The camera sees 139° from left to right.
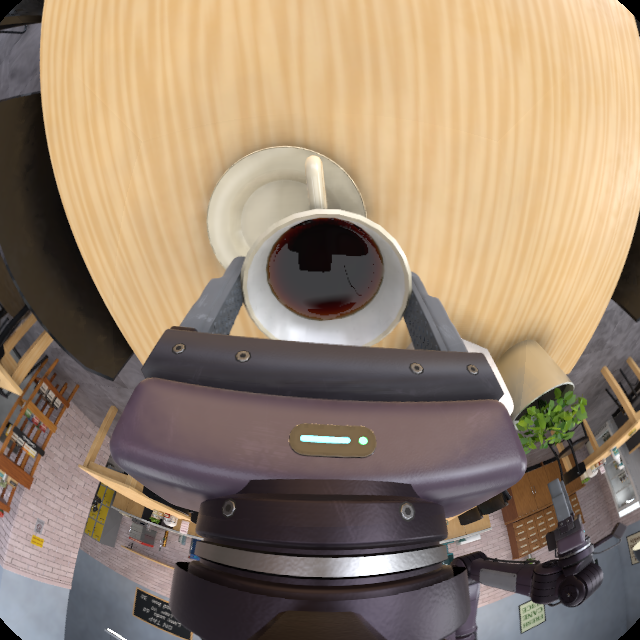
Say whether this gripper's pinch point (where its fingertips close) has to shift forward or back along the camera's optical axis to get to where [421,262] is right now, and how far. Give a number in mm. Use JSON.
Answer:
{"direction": "forward", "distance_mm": 82}

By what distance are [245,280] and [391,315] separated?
0.281 ft

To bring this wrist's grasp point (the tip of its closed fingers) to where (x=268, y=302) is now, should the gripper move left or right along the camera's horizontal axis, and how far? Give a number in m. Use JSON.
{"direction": "left", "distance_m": 0.036}

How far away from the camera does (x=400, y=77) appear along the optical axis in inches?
5.49

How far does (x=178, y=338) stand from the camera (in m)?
0.074

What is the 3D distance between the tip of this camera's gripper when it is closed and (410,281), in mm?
53

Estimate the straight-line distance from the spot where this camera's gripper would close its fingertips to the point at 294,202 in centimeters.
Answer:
8.9

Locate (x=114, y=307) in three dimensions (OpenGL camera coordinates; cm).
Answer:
(-28.2, 1.7, -28.5)

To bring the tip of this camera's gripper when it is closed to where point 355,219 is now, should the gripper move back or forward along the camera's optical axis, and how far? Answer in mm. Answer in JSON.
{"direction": "back", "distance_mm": 48}

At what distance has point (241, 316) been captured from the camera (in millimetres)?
290

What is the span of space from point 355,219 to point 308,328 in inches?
3.33

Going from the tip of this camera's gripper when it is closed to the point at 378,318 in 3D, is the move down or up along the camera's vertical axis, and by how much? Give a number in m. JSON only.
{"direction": "down", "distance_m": 0.026}

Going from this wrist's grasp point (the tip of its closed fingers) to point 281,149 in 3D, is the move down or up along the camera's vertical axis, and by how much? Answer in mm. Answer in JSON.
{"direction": "up", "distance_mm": 103}

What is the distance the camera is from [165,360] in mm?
67

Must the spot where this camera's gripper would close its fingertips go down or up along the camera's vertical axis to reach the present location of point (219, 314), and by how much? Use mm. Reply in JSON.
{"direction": "down", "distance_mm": 25}

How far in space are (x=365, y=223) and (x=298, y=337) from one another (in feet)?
0.281

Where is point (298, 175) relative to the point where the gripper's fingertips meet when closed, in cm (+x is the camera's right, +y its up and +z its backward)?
(-2.1, 8.8, -2.6)

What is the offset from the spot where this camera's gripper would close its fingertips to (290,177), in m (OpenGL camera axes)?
(-0.028, 0.088, -0.030)

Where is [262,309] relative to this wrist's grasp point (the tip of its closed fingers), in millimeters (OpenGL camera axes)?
(-38, -21, 5)

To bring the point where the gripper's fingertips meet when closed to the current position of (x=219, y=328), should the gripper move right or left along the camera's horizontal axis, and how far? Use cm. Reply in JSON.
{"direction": "left", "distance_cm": 4.8}
